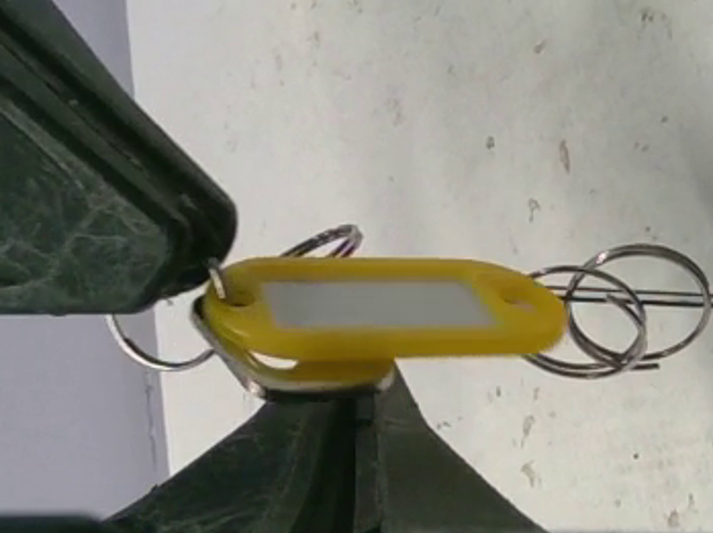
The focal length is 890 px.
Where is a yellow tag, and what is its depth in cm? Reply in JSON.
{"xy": [309, 307], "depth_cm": 11.0}
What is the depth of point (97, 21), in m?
0.909
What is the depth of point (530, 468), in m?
0.317
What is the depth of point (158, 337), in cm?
78.1
